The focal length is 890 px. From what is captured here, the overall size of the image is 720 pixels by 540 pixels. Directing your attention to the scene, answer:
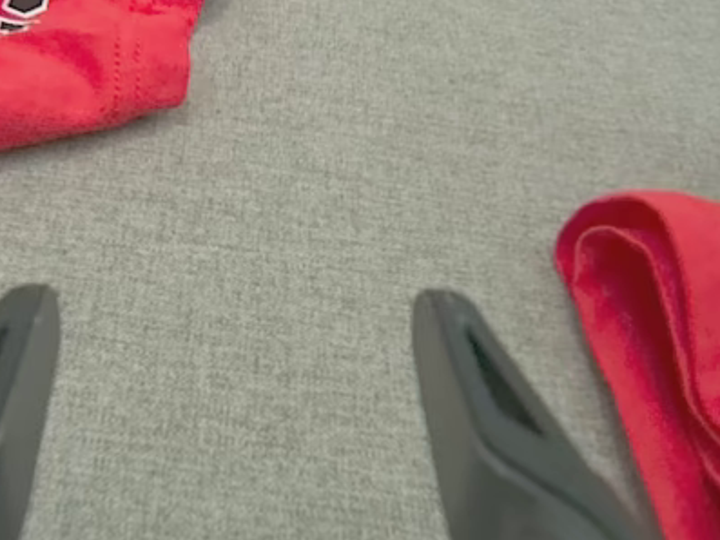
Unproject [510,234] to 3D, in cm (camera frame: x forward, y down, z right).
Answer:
(21.6, -0.8, 3.4)

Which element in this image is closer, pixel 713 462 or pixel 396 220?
pixel 713 462

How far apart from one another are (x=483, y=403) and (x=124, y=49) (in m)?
0.146

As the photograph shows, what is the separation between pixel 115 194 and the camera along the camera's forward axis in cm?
19.4

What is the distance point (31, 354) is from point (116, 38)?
134 millimetres

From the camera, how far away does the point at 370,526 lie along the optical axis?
0.524 feet

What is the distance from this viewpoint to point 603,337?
19.2 centimetres

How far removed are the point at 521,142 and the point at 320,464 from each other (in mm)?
115

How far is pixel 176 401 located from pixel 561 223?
0.106m

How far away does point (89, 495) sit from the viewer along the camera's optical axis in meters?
0.149

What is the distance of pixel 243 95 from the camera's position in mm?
228

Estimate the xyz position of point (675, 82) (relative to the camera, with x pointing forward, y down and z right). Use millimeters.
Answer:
(281, -56, 92)

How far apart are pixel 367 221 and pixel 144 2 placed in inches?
3.57

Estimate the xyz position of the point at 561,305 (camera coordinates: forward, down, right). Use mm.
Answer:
(205, 8, 43)

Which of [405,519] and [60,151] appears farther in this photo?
[60,151]

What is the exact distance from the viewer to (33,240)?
0.591 ft

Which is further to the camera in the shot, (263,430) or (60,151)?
(60,151)

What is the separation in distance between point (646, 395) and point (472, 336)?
96mm

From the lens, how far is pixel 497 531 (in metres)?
0.083

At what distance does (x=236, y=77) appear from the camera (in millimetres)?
234

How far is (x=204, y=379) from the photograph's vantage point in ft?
0.555
